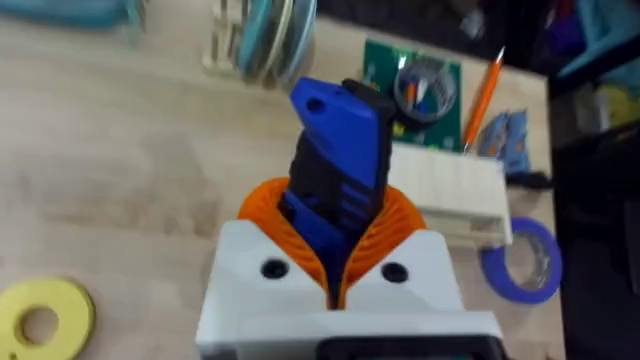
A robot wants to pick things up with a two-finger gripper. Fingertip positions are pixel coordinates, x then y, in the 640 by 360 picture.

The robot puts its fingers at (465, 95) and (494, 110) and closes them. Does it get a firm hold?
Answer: Yes

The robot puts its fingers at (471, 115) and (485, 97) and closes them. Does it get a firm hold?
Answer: No

